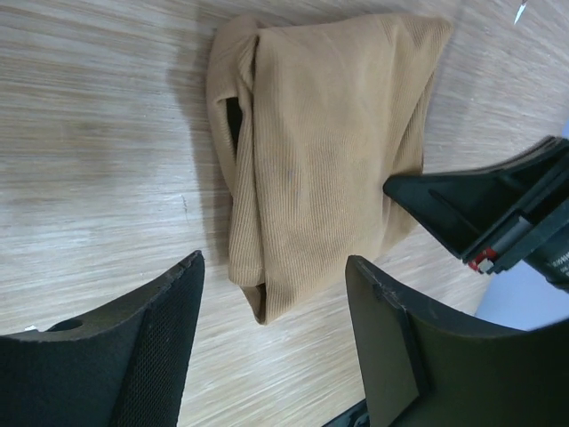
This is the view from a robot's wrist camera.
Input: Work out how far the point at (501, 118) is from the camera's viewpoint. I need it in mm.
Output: Depth: 401 millimetres.
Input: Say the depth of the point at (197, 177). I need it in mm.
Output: Maybe 196 millimetres.
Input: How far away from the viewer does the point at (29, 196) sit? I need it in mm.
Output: 150 millimetres or so.
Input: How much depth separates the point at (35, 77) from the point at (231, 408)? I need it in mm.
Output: 174 millimetres farther.
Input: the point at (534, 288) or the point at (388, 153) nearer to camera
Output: It looks like the point at (388, 153) is nearer.
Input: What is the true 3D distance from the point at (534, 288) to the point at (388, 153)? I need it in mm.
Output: Approximately 578 millimetres.
